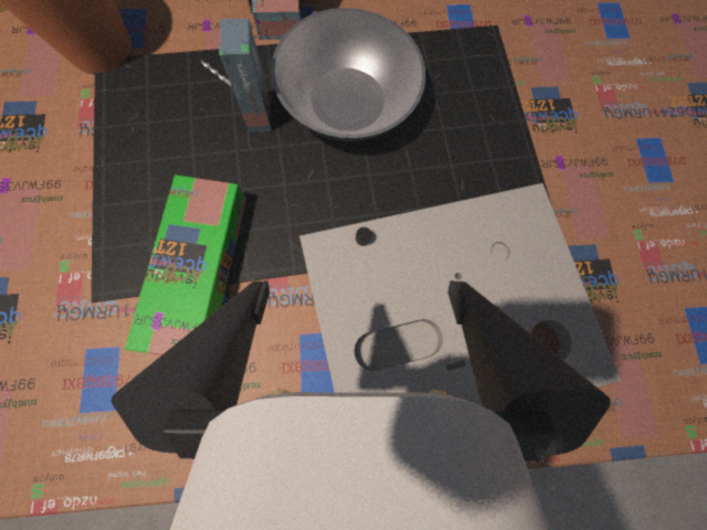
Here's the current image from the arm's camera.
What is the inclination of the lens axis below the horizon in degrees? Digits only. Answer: 76
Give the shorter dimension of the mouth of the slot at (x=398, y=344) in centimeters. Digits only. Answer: 3
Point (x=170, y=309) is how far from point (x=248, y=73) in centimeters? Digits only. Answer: 18
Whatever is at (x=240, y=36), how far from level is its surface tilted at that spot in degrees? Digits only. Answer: 0
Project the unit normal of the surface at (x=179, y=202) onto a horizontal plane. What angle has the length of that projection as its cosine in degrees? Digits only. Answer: 90
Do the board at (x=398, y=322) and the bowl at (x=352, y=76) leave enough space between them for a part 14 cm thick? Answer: Nope
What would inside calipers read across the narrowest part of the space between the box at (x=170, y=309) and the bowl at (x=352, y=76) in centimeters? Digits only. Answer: 7
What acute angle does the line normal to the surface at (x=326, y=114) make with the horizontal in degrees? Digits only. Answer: 88
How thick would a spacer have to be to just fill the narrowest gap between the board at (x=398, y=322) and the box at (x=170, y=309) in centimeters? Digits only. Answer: 5
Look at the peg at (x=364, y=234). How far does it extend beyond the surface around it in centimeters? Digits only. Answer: 1
